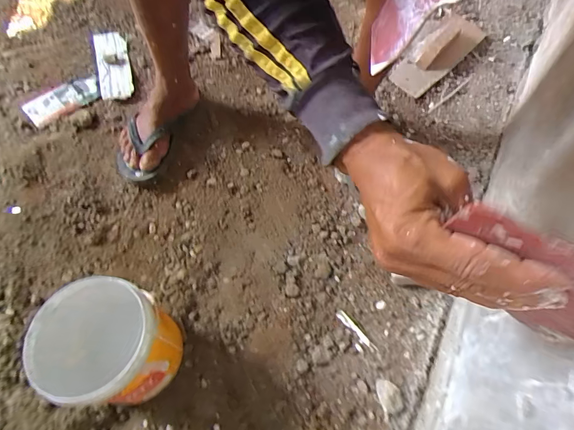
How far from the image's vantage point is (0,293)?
62.2cm

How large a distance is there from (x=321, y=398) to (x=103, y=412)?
1.083 feet

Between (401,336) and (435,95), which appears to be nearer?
(401,336)

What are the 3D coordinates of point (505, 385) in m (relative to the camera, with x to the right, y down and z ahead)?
(0.204, 0.160, 0.336)

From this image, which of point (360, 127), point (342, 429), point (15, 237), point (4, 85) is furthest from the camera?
point (4, 85)

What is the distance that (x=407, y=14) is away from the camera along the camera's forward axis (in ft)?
1.426

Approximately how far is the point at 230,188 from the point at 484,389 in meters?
0.540

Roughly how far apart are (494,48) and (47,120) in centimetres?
110.0

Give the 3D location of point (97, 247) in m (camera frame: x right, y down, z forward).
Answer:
(-0.354, 0.061, 0.668)

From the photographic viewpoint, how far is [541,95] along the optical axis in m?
0.639

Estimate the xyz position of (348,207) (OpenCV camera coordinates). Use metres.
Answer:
(0.124, -0.015, 0.727)

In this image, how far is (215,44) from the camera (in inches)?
36.21

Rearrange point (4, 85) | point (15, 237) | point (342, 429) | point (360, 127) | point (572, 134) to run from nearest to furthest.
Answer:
point (360, 127), point (572, 134), point (342, 429), point (15, 237), point (4, 85)

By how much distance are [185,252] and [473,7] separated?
1041 millimetres

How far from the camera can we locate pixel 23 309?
24.02 inches

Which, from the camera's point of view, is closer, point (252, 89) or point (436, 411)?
point (436, 411)

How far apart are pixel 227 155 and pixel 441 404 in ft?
1.904

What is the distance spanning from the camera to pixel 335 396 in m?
0.563

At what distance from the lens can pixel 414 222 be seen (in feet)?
0.725

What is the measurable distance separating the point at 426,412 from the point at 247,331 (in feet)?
0.969

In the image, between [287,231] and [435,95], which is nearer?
[287,231]

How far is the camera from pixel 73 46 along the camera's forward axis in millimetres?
912

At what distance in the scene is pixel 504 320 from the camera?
39.5cm
